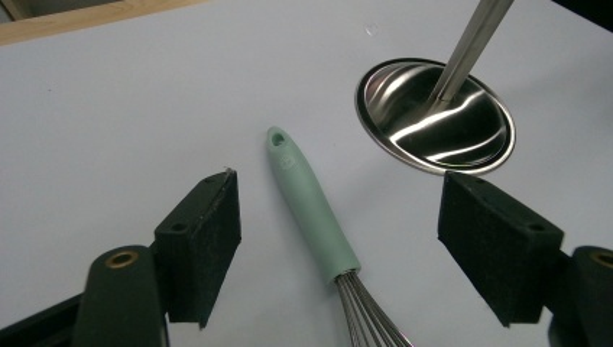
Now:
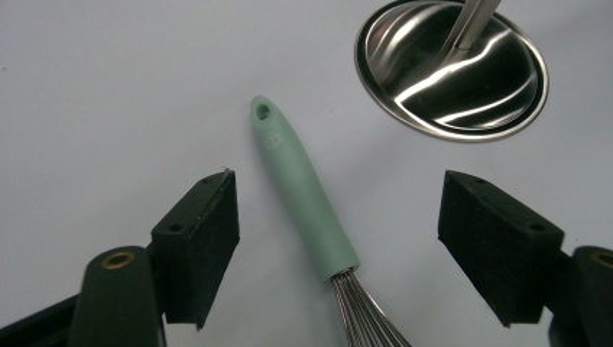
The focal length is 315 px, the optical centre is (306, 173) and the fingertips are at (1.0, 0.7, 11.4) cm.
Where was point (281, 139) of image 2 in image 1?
[294, 161]
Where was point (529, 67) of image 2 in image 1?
[500, 120]
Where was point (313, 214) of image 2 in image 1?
[319, 223]
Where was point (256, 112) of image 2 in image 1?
[272, 139]
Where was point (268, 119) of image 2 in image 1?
[282, 145]
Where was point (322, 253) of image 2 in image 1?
[325, 256]
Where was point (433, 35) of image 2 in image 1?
[420, 88]
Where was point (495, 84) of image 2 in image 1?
[472, 131]
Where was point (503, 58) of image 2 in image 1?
[479, 111]
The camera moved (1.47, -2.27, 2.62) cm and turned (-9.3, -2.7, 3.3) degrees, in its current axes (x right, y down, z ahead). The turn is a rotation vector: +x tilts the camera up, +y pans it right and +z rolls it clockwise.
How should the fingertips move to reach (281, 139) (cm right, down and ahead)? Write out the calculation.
Same point in image 1: (294, 161)
Lens distortion: small
Without the rotation = (294, 161) rotated by (9.3, 2.7, -3.3) degrees = (307, 109)
Parallax in y = 109 − 139 = -30 px
Pixels from centre = 109 − 173 = -64 px
Depth = (focal length × move down − pixels from centre × move ahead) ÷ parallax = (315 × (-2.27) − (-64) × 2.62) ÷ (-30) = (-715.05 − (-167.68)) ÷ (-30) = -547.37 ÷ (-30) = 18.2 cm
Right of the camera = (x − centre x) × depth ÷ focal length = (281 − 306) × 18.2 ÷ 315 = -1.4 cm
Down from the camera = (y − centre y) × depth ÷ focal length = (139 − 173) × 18.2 ÷ 315 = -2.0 cm
Offset = (right, down, depth) − fingertips = (-1.4, -2.0, 18.2) − (1.0, 0.7, 11.4) = (-2.4, -2.7, 6.8) cm
Between the fingers? no
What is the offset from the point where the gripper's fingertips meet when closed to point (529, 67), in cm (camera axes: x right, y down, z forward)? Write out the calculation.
Same point in image 1: (500, 120)
Lens distortion: small
Without the rotation = (500, 120) rotated by (9.3, 2.7, -3.3) degrees = (526, 50)
Parallax in y = 50 − 67 = -17 px
Pixels from centre = 50 − 173 = -123 px
Depth = (focal length × move down − pixels from centre × move ahead) ÷ parallax = (315 × (-2.27) − (-123) × 2.62) ÷ (-17) = (-715.05 − (-322.26)) ÷ (-17) = -392.79 ÷ (-17) = 23.1 cm
Right of the camera ≈ 16.6 cm
Down from the camera ≈ -7.9 cm
Offset = (right, down, depth) − fingertips = (16.6, -7.9, 23.1) − (1.0, 0.7, 11.4) = (15.6, -8.6, 11.7) cm
Between the fingers? no
